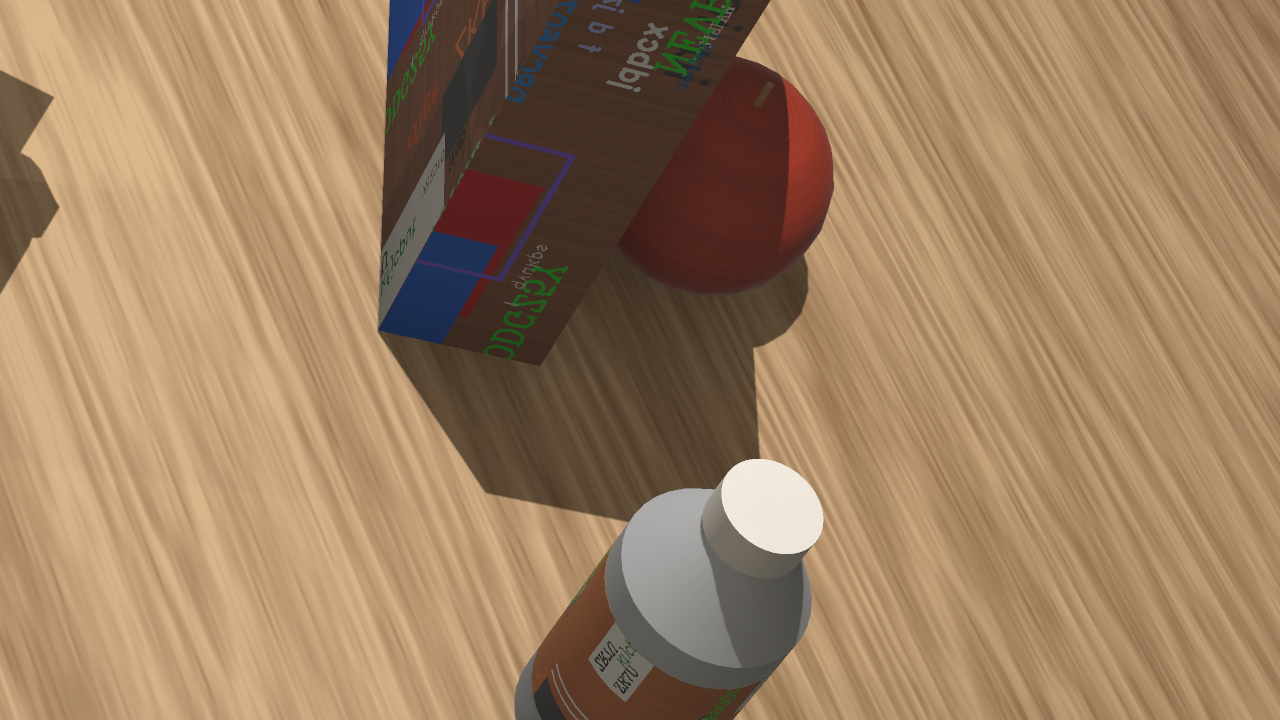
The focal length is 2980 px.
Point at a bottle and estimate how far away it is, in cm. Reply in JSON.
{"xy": [684, 606], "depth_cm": 80.5}
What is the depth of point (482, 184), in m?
0.884
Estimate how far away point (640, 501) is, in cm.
94.3
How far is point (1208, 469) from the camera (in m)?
1.049
